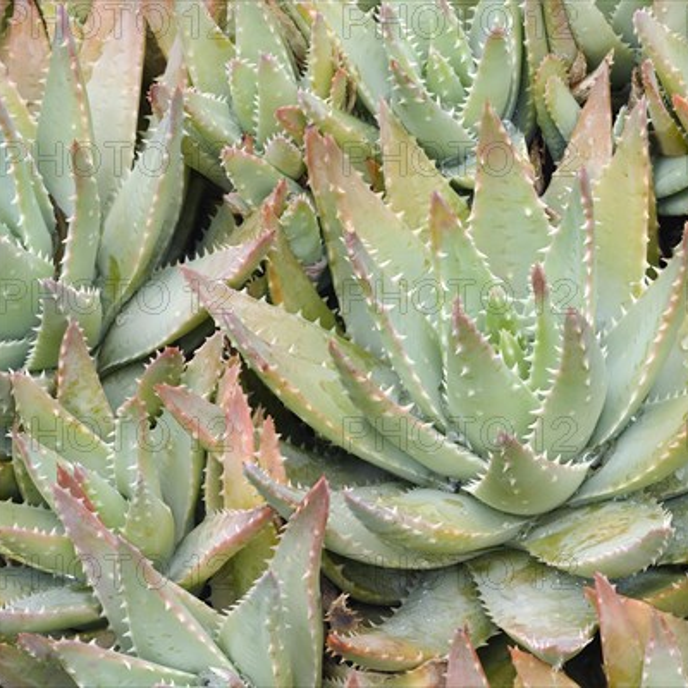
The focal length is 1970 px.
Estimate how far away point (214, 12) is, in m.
0.99
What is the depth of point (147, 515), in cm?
80.2
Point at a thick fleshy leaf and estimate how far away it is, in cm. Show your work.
Position in the image: (294, 372)
Endpoints: (188, 272), (422, 482)
Span in pixels = sqrt((422 - 188)^2 + (482 - 272)^2) = 314 px
Real span: about 13.1 cm
Distance = focal length * real span / span in pixels = 1970 * 13.1 / 314 = 82.2 cm
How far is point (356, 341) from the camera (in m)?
0.87
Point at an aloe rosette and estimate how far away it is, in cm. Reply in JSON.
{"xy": [525, 391], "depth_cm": 79.8}
